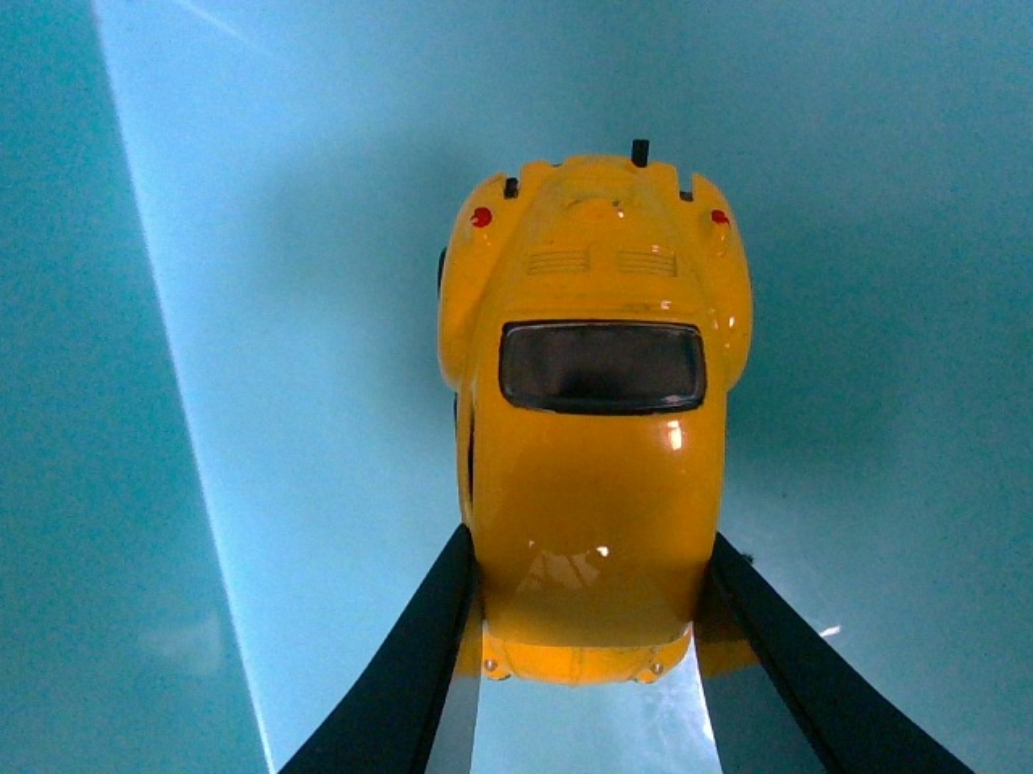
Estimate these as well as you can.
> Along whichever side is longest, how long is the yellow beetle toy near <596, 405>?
0.076 m.
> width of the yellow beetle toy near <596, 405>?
0.036 m.
